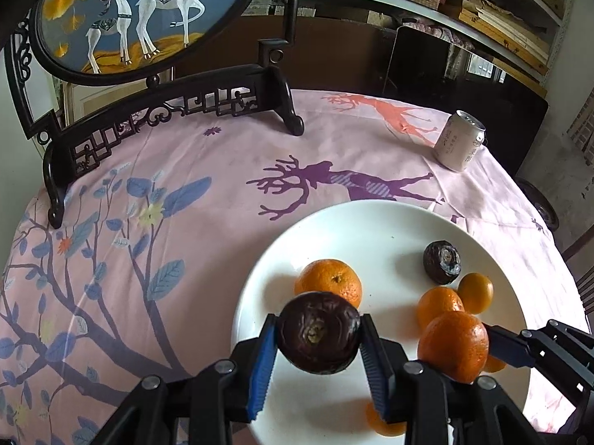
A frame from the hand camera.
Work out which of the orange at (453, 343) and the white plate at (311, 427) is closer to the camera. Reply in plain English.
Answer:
Depth-wise, of the orange at (453, 343) and the white plate at (311, 427), the nearer is the orange.
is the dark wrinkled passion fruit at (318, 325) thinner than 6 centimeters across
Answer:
Yes.
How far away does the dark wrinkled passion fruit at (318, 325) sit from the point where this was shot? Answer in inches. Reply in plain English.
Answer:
In camera coordinates, the dark wrinkled passion fruit at (318, 325) has a depth of 4.3 inches.
